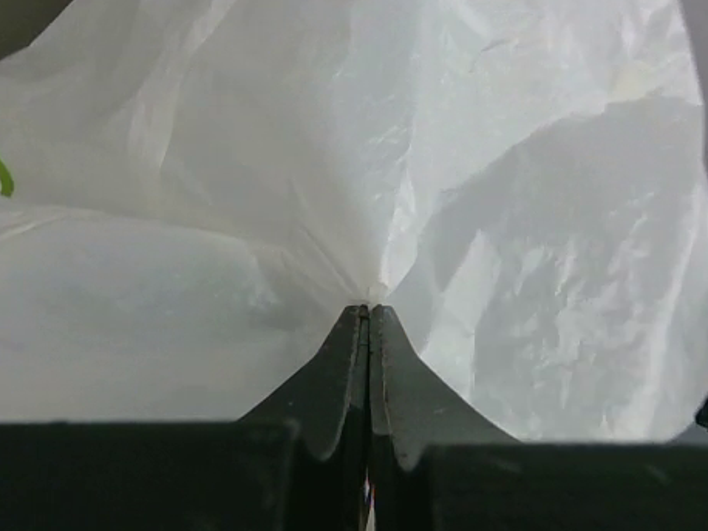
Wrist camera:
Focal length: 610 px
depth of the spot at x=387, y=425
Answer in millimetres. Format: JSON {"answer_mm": 82}
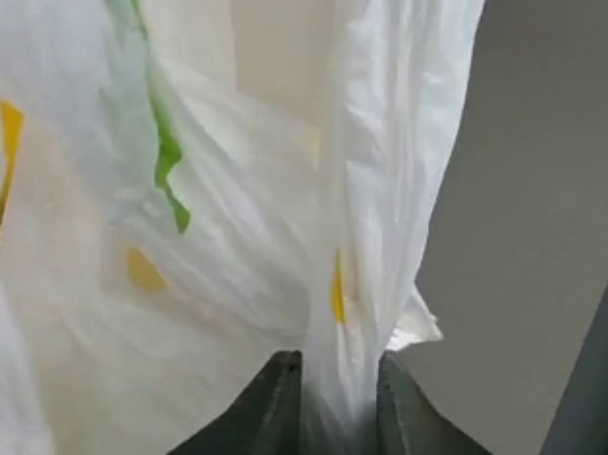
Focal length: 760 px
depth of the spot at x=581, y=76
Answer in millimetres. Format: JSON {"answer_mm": 286}
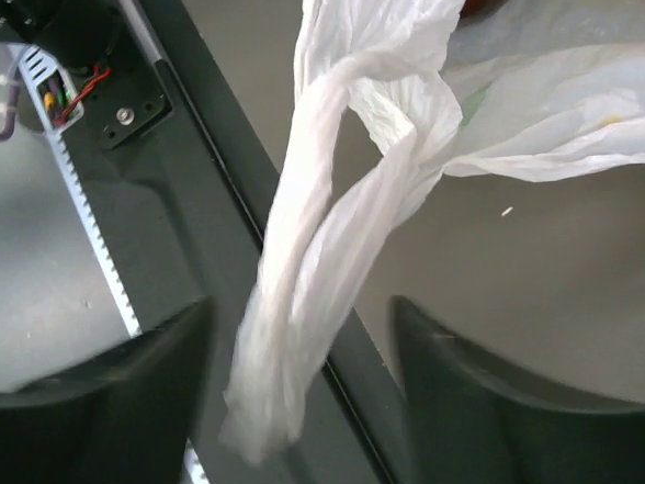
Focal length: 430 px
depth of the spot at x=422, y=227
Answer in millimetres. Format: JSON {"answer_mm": 292}
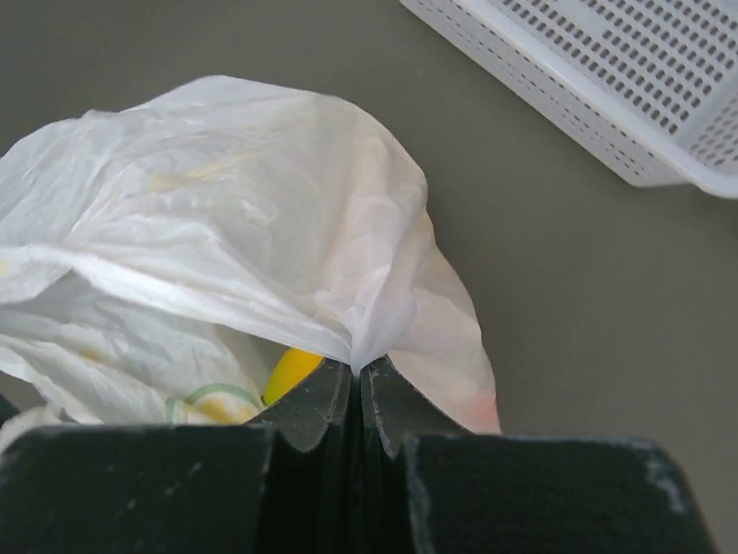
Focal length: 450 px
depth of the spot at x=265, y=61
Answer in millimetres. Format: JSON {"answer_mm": 396}
